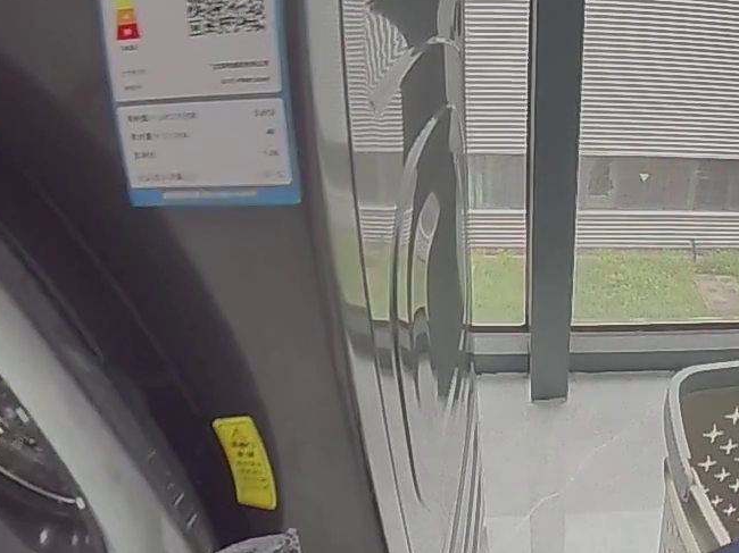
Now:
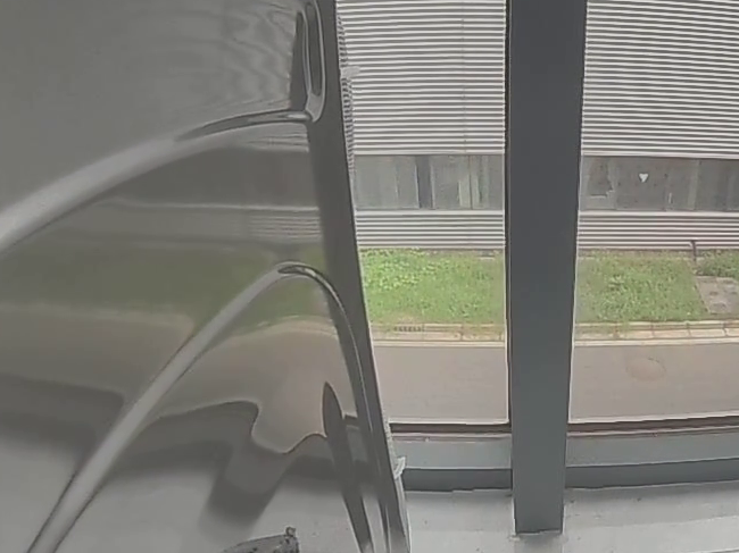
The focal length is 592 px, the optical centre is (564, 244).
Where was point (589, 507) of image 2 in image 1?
[588, 384]
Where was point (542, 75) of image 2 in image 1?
[556, 49]
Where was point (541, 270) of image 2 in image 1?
[555, 183]
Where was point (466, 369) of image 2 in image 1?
[495, 275]
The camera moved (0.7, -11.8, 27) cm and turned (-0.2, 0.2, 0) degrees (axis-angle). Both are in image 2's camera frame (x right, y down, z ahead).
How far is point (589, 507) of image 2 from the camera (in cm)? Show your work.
In image 1: (588, 384)
Lens distortion: too large to triangulate
Depth ≈ 79.7 cm
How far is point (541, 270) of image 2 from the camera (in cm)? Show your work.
In image 1: (555, 183)
Lens distortion: small
Corrected for the turn = (555, 183) rotated by (0.2, -0.2, 0) degrees = (553, 181)
Shift in y = 181 - 270 = -89 px
Pixels from centre = 181 - 244 = -63 px
Depth = (focal length · move down - pixels from centre · move ahead) / shift = (592 · (-11.8) - (-63) · 27) / (-89) = (-6985.6 - (-1701)) / (-89) = -5284.6 / (-89) = 59.4 cm
